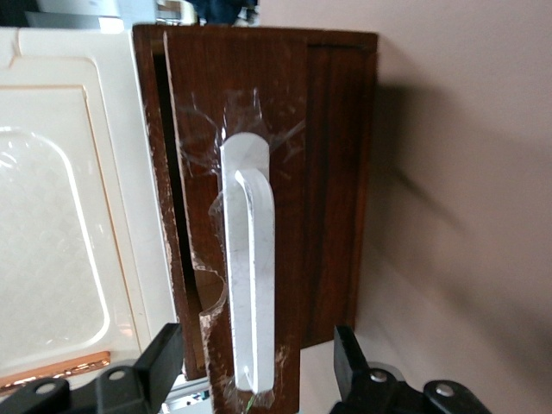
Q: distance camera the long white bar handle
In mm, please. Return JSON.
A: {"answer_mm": 214}
